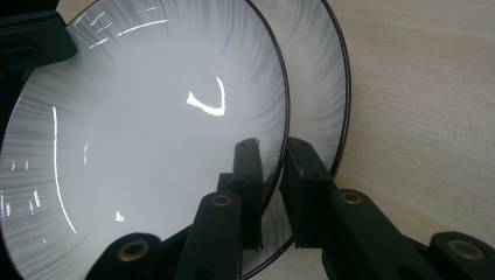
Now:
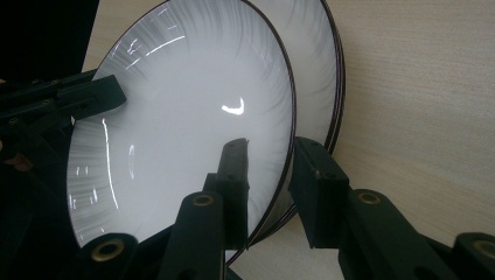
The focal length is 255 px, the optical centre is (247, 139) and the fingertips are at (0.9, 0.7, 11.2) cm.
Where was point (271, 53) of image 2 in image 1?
[264, 56]
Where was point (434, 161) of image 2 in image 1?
[430, 203]
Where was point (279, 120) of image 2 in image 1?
[266, 131]
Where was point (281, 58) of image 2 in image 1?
[277, 65]
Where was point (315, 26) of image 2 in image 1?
[320, 49]
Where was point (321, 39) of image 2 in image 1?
[327, 62]
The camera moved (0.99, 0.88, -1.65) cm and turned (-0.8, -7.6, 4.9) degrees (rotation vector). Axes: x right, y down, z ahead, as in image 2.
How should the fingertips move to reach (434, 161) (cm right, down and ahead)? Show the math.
Match in image 1: (430, 203)
Lens distortion: small
Corrected for the turn = (430, 203) rotated by (0.8, 7.6, -4.9) degrees = (492, 187)
Shift in x = 492 - 434 = 58 px
Pixels from centre = 492 - 247 = 245 px
Depth = (focal length · move right - pixels from centre · move ahead) / shift = (255 · 0.99 - 245 · (-1.65)) / 58 = (252.45 - (-404.25)) / 58 = 656.7 / 58 = 11.3 cm
Right of the camera = (x - centre x) · depth / focal length = (434 - 247) · 11.3 / 255 = 8.3 cm
Down from the camera = (y - centre y) · depth / focal length = (161 - 139) · 11.3 / 255 = 1.0 cm
From the fingertips = (right, down, depth) - fingertips = (8.3, 1.0, 11.3) - (0.9, 0.7, 11.2) = (7.4, 0.3, 0.1) cm
Between the fingers? no
